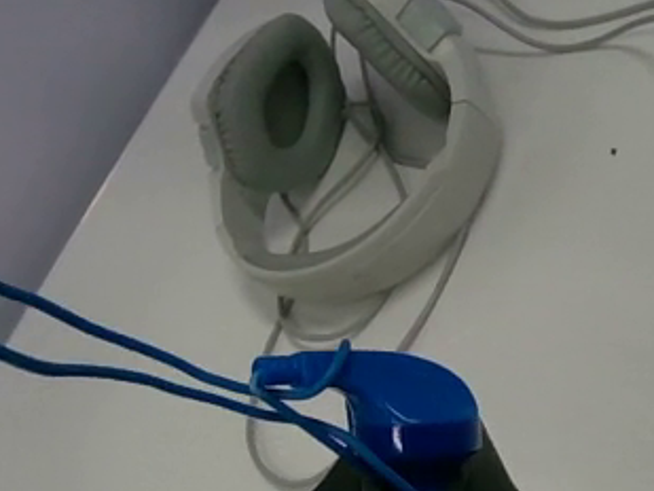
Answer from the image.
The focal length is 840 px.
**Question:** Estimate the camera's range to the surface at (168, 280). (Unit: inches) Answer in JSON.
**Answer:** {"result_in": 24.7}

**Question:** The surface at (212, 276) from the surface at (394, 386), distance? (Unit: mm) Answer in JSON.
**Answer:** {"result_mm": 484}

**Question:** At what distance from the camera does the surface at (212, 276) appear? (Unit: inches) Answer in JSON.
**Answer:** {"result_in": 23.5}

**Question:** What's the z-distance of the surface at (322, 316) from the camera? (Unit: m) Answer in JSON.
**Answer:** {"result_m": 0.503}

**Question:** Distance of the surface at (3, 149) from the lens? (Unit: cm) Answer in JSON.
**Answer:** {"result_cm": 77.8}

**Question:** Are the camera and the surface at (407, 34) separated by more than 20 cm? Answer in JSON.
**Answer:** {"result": true}

